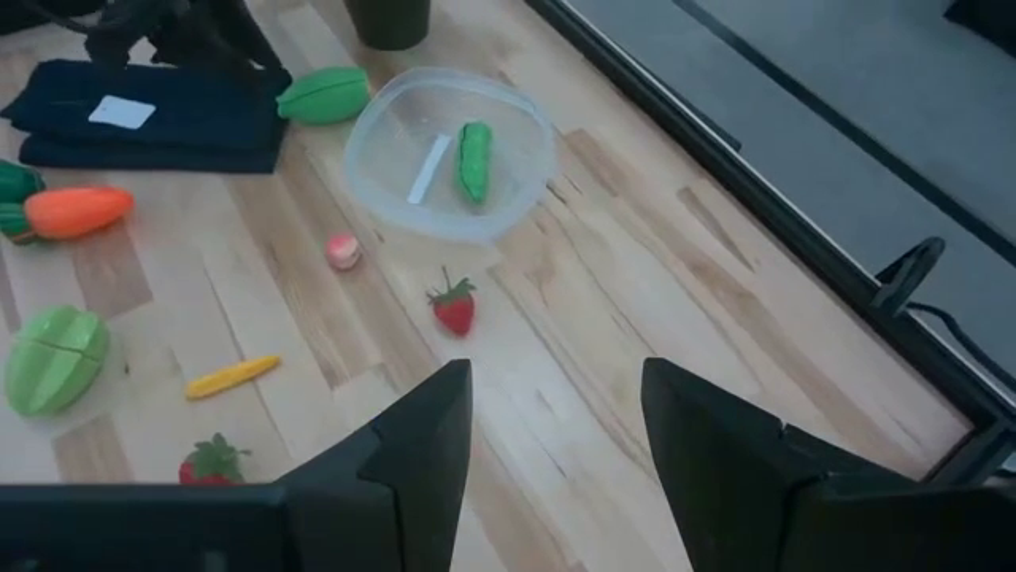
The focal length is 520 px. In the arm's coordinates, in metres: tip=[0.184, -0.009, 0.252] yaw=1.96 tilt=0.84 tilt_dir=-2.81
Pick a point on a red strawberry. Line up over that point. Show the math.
Red strawberry: at (453, 304)
Spot straight below the gripper: (498, 500)
Gap right in the image ~ -0.037 m
Gap up in the image ~ 0.139 m
Image right, in the arm's axes = (cos(yaw), sin(yaw)) = (cos(1.96), sin(1.96)) = (-0.379, 0.925)
Image up, in the arm's axes = (-sin(yaw), cos(yaw)) = (-0.925, -0.379)
Move = gap right * image right + gap up * image up = -0.037 * (-0.379, 0.925) + 0.139 * (-0.925, -0.379) = (-0.115, -0.087) m
Target = tip + move = (0.184, -0.009) + (-0.115, -0.087) = (0.069, -0.096) m
Length of the move = sqrt((-0.115)**2 + (-0.087)**2) = 0.144 m
Already lined up (within 0.02 m)? 0.144 >= 0.02, so no
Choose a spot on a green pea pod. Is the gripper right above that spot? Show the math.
Green pea pod: at (473, 135)
Spot straight below the gripper: (498, 500)
Gap right in the image ~ -0.026 m
Gap up in the image ~ 0.309 m
Image right, in the arm's axes = (cos(yaw), sin(yaw)) = (cos(1.96), sin(1.96)) = (-0.379, 0.925)
Image up, in the arm's axes = (-sin(yaw), cos(yaw)) = (-0.925, -0.379)
Move = gap right * image right + gap up * image up = -0.026 * (-0.379, 0.925) + 0.309 * (-0.925, -0.379) = (-0.276, -0.141) m
Target = tip + move = (0.184, -0.009) + (-0.276, -0.141) = (-0.092, -0.150) m
Length of the move = sqrt((-0.276)**2 + (-0.141)**2) = 0.310 m
Lined up (within 0.02 m)? 0.310 >= 0.02, so no
